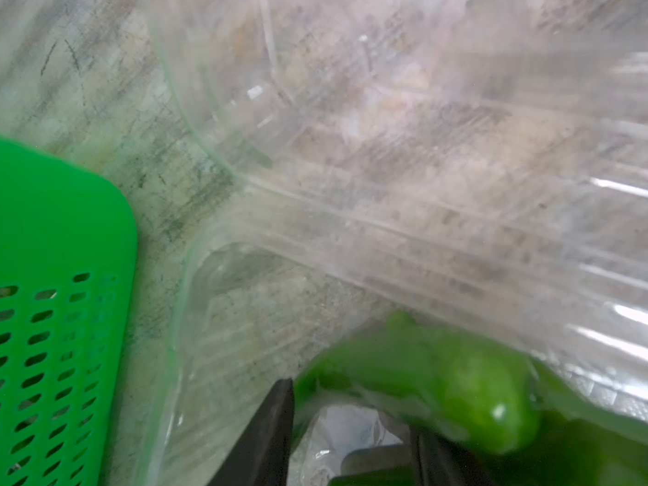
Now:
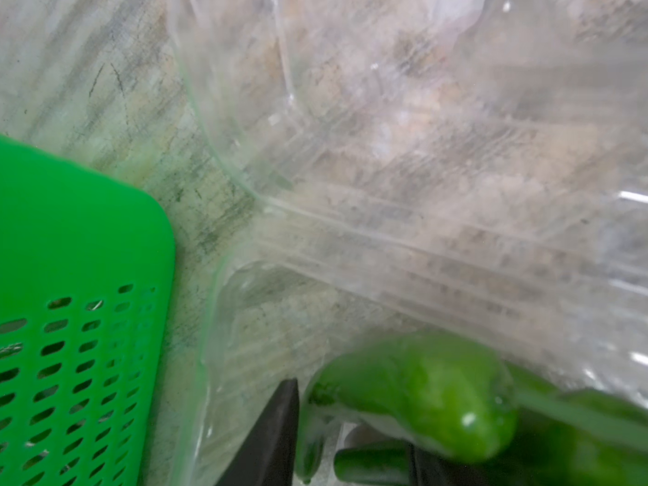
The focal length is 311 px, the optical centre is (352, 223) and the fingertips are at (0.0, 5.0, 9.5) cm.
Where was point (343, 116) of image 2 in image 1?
[312, 101]
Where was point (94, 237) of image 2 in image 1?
[45, 223]
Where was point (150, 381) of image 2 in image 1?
[112, 374]
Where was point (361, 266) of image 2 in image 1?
[341, 248]
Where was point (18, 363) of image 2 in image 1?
out of view
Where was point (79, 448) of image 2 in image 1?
[30, 447]
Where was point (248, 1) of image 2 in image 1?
out of view
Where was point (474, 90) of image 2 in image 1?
[440, 78]
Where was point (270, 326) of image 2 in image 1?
[239, 315]
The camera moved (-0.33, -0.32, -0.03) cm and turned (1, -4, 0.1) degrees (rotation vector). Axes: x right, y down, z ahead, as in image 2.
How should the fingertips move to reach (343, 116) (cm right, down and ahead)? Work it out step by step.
Match in image 1: (312, 101)
Lens distortion: small
Without the rotation = (312, 101) rotated by (-1, 4, -0.1) degrees = (334, 108)
Shift in x = 334 - 343 = -9 px, too small to triangulate
Estimated depth ≈ 12.6 cm
Right of the camera ≈ -0.4 cm
Down from the camera ≈ -4.1 cm
Offset = (right, down, depth) - fingertips = (-0.4, -4.1, 12.6) - (0.0, 5.0, 9.5) = (-0.4, -9.1, 3.1) cm
If I closed now, would that point be between the fingertips? no
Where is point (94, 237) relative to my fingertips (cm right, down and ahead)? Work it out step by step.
Match in image 1: (45, 223)
Lens distortion: small
Without the rotation = (45, 223) rotated by (-1, 4, -0.1) degrees = (85, 229)
Shift in x = 85 - 94 = -9 px, too small to triangulate
Estimated depth ≈ 11.8 cm
Right of the camera = (x - centre x) · depth / focal length = (94 - 352) · 11.8 / 311 = -9.8 cm
Down from the camera = (y - centre y) · depth / focal length = (237 - 223) · 11.8 / 311 = 0.5 cm
Offset = (right, down, depth) - fingertips = (-9.8, 0.5, 11.8) - (0.0, 5.0, 9.5) = (-9.8, -4.5, 2.3) cm
If I closed now, would that point be between the fingertips? no
